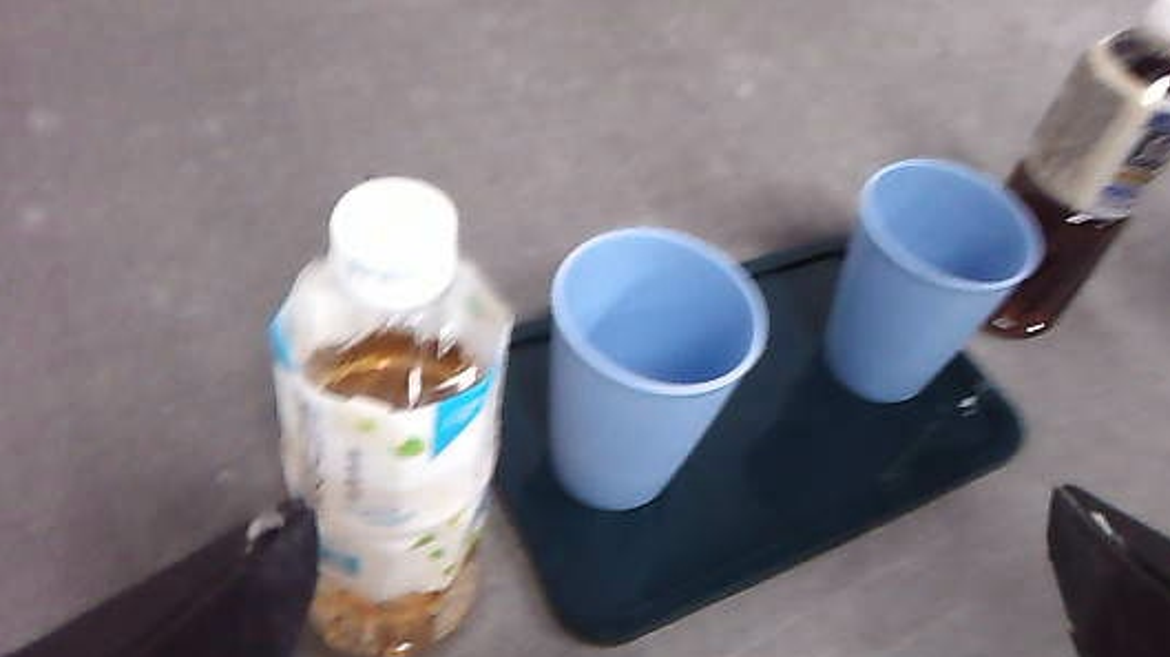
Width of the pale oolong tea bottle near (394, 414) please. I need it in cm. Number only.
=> 6
